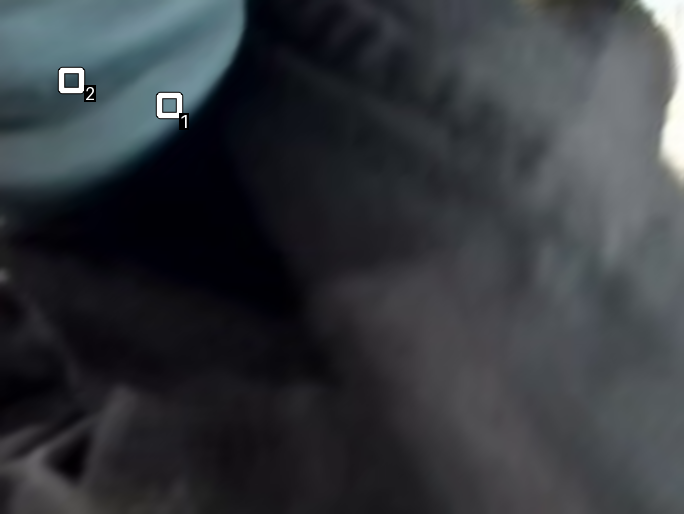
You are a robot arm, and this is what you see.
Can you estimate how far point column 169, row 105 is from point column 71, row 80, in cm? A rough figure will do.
1 centimeter
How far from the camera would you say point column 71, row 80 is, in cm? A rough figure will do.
7 centimeters
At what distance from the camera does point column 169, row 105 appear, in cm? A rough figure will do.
8 centimeters
